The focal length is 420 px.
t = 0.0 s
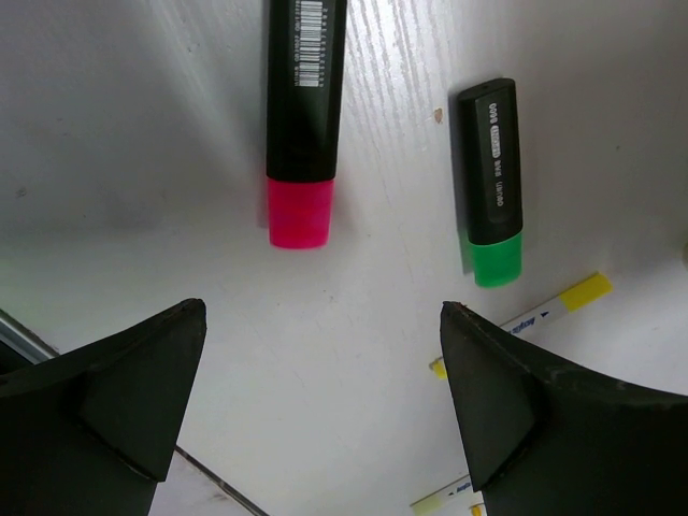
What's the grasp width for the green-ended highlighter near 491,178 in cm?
2.9

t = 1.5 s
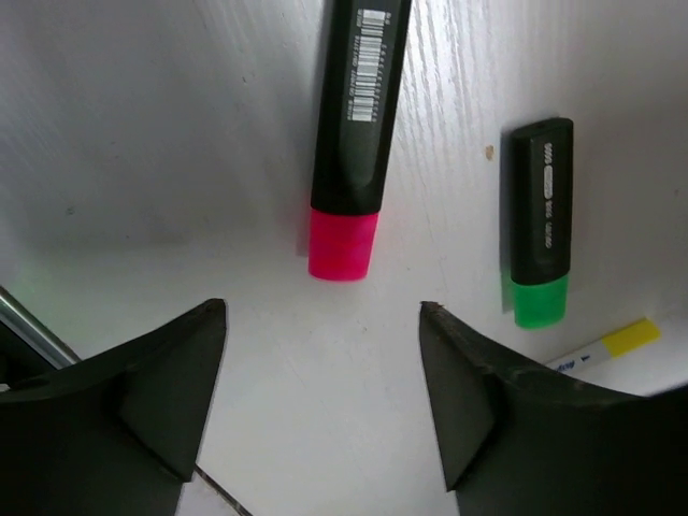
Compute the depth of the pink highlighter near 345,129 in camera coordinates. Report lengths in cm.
14.2

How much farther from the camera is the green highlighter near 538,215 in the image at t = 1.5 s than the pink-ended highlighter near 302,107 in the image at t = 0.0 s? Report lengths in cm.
3.0

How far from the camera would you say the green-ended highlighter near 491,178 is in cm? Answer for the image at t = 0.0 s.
18.4

